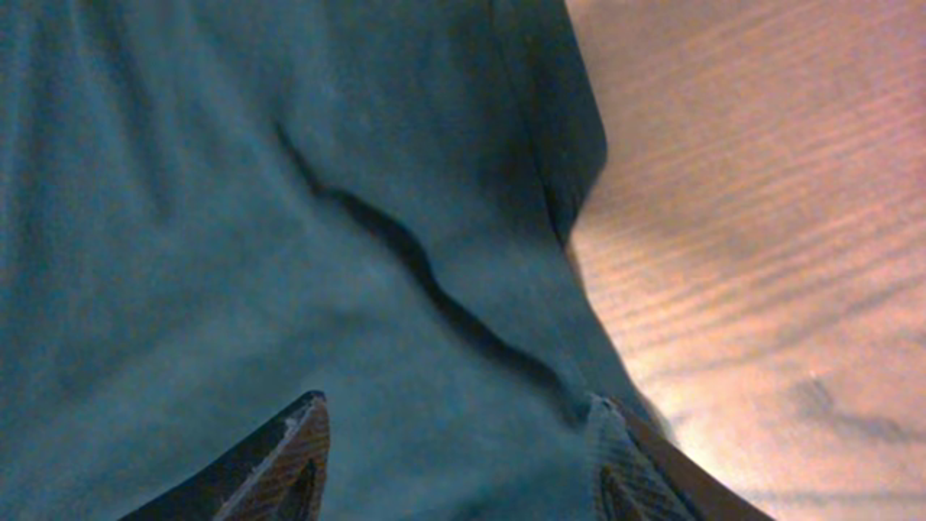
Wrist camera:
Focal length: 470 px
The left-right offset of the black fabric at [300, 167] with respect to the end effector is 7.8 cm left.
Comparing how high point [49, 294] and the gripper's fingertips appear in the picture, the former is higher.
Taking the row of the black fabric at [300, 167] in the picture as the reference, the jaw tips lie below it.
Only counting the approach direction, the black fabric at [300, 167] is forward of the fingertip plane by 15.3 cm.
